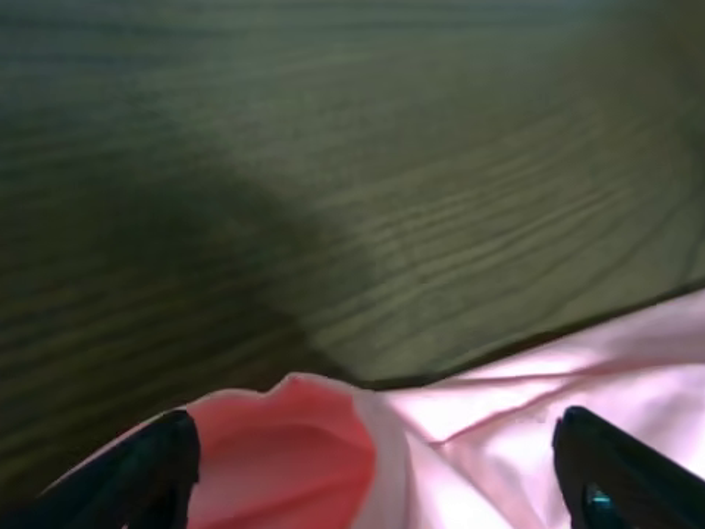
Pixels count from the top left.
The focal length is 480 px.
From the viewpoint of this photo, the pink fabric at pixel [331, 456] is 0.148m away.
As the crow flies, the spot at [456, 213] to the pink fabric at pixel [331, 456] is 0.113m.
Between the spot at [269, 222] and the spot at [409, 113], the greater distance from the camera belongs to the spot at [409, 113].
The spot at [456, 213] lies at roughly 0.206m from the camera.
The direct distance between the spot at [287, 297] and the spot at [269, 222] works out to 0.027m.
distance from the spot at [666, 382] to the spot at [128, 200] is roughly 0.219m
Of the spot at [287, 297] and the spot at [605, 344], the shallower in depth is the spot at [287, 297].
